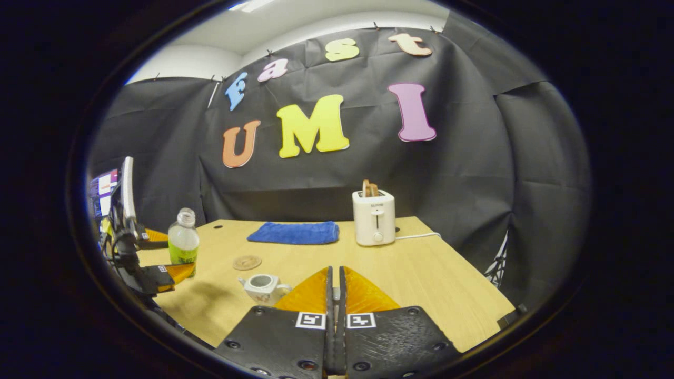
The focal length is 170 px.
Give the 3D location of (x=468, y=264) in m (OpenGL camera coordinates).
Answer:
(0.315, -0.194, -0.283)

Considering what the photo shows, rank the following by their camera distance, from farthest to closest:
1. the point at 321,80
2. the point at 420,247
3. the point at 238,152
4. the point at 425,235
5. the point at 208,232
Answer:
the point at 238,152 → the point at 321,80 → the point at 208,232 → the point at 425,235 → the point at 420,247

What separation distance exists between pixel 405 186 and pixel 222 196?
1.079 m

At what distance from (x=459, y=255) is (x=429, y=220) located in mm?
341

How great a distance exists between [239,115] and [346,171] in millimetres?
868

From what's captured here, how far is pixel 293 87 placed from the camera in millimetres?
743

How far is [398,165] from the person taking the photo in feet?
2.131

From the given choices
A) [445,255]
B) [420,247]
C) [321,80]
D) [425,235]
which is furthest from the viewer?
[321,80]

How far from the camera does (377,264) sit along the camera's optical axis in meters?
0.385

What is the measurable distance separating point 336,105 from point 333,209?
560mm

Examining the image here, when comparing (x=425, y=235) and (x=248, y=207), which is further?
(x=248, y=207)

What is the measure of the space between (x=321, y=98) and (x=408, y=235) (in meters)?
0.787

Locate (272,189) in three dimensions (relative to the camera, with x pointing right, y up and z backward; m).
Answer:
(-0.339, 0.029, -0.811)

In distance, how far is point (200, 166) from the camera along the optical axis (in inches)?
36.55

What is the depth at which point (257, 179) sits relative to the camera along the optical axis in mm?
832

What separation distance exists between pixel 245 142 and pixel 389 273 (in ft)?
3.356

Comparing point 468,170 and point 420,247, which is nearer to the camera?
point 420,247

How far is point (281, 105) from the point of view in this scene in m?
0.774

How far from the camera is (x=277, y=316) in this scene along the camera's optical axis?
61mm

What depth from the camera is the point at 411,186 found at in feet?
2.180

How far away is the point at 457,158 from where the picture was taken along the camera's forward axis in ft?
1.798

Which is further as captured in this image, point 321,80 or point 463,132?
point 321,80

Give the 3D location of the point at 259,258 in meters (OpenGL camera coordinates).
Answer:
(-0.239, -0.217, -0.431)
